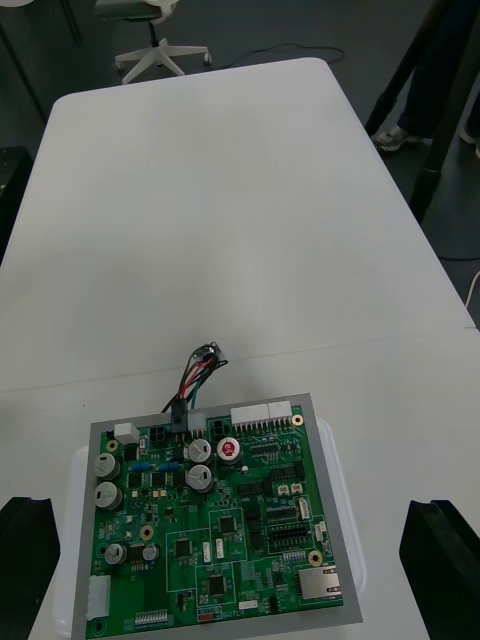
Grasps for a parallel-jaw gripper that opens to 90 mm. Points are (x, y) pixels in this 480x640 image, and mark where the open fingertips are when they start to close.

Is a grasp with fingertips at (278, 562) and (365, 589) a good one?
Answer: Yes

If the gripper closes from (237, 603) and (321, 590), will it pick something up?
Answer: No

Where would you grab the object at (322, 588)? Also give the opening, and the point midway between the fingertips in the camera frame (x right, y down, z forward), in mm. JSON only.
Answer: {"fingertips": [[312, 551], [327, 619]], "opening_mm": 39, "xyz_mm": [57, 177, 261]}

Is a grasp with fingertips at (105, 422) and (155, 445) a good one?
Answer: Yes

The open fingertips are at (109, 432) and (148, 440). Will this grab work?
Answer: Yes

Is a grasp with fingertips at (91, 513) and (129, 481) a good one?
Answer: Yes

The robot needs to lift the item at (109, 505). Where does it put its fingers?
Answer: [[80, 498], [140, 493]]

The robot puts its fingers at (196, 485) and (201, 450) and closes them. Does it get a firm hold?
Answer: No

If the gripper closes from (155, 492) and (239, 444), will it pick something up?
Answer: No

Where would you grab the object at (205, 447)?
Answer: [[200, 502], [204, 435]]

